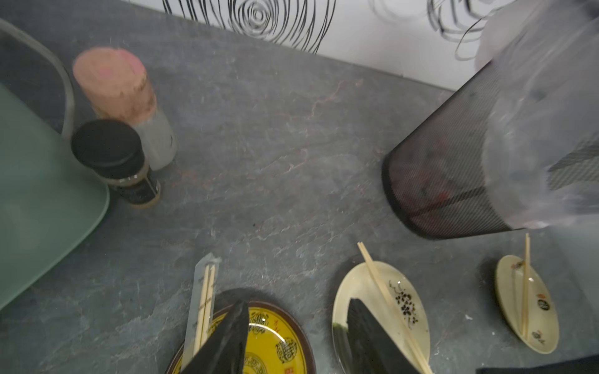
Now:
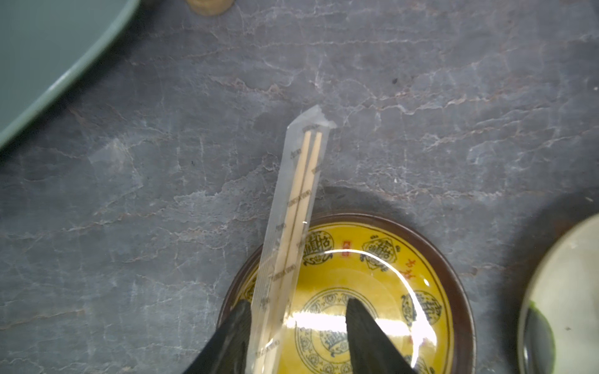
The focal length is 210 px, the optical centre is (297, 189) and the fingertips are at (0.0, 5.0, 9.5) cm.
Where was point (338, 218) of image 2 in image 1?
[230, 308]
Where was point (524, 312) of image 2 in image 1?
[332, 331]
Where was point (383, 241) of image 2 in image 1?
[259, 314]
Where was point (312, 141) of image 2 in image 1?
[210, 270]
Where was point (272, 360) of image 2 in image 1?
out of view
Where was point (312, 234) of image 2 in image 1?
[216, 323]
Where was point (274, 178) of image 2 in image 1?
[189, 295]
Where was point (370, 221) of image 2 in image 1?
[250, 305]
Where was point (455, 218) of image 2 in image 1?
[296, 288]
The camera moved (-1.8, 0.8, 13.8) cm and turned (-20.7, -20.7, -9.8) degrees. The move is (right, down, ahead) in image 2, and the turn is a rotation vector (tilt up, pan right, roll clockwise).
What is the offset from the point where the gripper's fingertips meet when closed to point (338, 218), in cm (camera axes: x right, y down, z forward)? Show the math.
Match in image 1: (230, 308)
Lens distortion: small
Corrected for the turn = (230, 308) rotated by (20.7, 20.7, 9.8) degrees = (301, 213)
Disparity in x = 301 - 338 = -37 px
Pixels from centre = 301 - 297 = 4 px
Depth = (focal length * move right - pixels from centre * move ahead) / disparity = (210 * (-1.8) - 4 * 13.8) / (-37) = (-378 - 55.2) / (-37) = -433.2 / (-37) = 11.7 cm
Right of the camera = (x - centre x) * depth / focal length = (338 - 297) * 11.7 / 210 = 2.3 cm
Down from the camera = (y - centre y) * depth / focal length = (218 - 189) * 11.7 / 210 = 1.6 cm
Offset = (right, down, depth) - fingertips = (2.3, 1.6, 11.7) - (0.0, 5.0, 9.5) = (2.3, -3.4, 2.2) cm
Between the fingers? no
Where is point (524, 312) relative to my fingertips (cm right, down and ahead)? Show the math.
Match in image 1: (332, 331)
Lens distortion: small
Corrected for the turn = (332, 331) rotated by (20.7, 20.7, 9.8) degrees = (387, 257)
Disparity in x = 387 - 524 = -137 px
Pixels from centre = 387 - 297 = 90 px
Depth = (focal length * move right - pixels from centre * move ahead) / disparity = (210 * (-1.8) - 90 * 13.8) / (-137) = (-378 - 1242) / (-137) = -1620 / (-137) = 11.8 cm
Right of the camera ≈ 12.9 cm
Down from the camera ≈ 6.5 cm
Offset = (right, down, depth) - fingertips = (12.9, 6.5, 11.8) - (0.0, 5.0, 9.5) = (12.9, 1.5, 2.3) cm
Between the fingers? no
